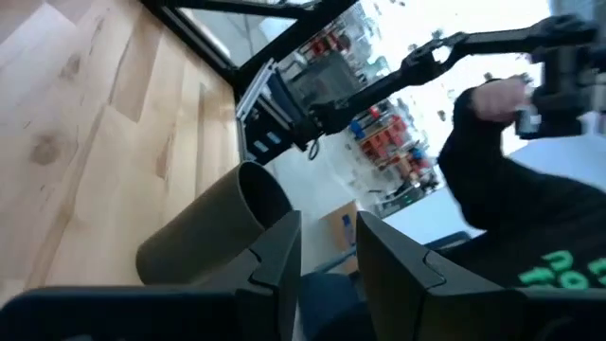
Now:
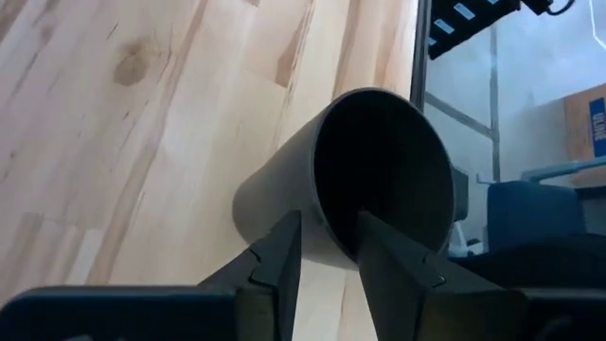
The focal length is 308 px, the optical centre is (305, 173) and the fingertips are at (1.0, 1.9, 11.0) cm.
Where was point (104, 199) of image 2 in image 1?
[24, 252]
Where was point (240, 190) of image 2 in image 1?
[144, 247]
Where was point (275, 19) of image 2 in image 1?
[150, 133]
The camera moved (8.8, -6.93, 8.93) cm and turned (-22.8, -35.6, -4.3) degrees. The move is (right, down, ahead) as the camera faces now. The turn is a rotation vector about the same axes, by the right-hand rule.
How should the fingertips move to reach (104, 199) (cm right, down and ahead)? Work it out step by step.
Same point in image 1: (24, 252)
Lens distortion: small
With the camera's turn undone = (24, 252) rotated by (22.8, 35.6, 4.3) degrees = (271, 110)
Shift in x = 271 - 104 = 167 px
Pixels from centre = 271 - 305 = -34 px
Depth = (focal length · move right - pixels from centre · move ahead) / shift = (308 · 8.8 - (-34) · 8.93) / 167 = (2710.4 - (-303.62)) / 167 = 3014.02 / 167 = 18.0 cm
Right of the camera ≈ -11.9 cm
Down from the camera ≈ 1.6 cm
Offset = (right, down, depth) - fingertips = (-11.9, 1.6, 18.0) - (1.0, 1.9, 11.0) = (-12.9, -0.3, 7.0) cm
Between the fingers? no
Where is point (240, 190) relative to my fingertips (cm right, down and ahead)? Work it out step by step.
Same point in image 1: (144, 247)
Lens distortion: small
With the camera's turn undone = (144, 247) rotated by (22.8, 35.6, 4.3) degrees = (351, 114)
Shift in x = 351 - 240 = 111 px
Pixels from centre = 351 - 305 = 46 px
Depth = (focal length · move right - pixels from centre · move ahead) / shift = (308 · 8.8 - 46 · 8.93) / 111 = (2710.4 - 410.78) / 111 = 2299.62 / 111 = 20.7 cm
Right of the camera = (x - centre x) · depth / focal length = (240 - 305) · 20.7 / 308 = -4.4 cm
Down from the camera = (y - centre y) · depth / focal length = (190 - 173) · 20.7 / 308 = 1.1 cm
Offset = (right, down, depth) - fingertips = (-4.4, 1.1, 20.7) - (1.0, 1.9, 11.0) = (-5.4, -0.8, 9.7) cm
Between the fingers? no
